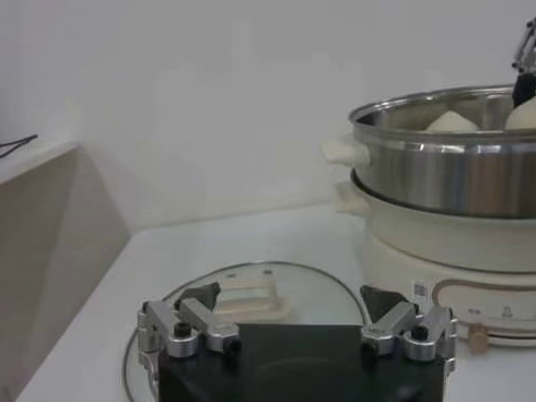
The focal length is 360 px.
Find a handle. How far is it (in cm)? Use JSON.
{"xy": [345, 151], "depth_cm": 38.8}
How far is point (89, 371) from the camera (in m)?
0.406
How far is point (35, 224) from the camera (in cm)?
75.3
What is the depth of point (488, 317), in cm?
33.8
